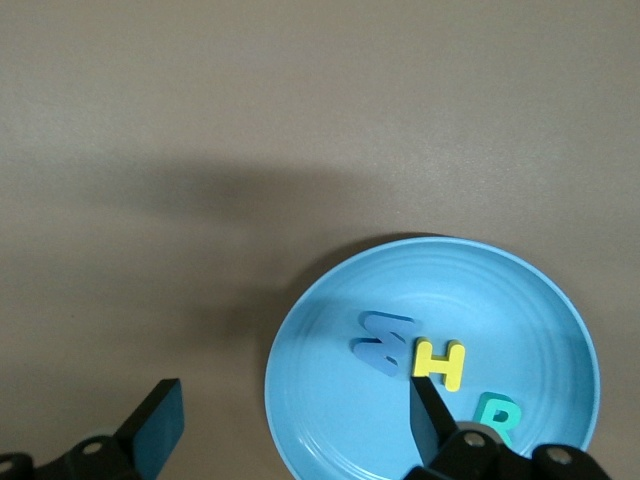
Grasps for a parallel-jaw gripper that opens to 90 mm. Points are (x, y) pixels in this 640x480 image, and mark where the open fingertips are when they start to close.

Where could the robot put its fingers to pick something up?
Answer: [[384, 357], [489, 362]]

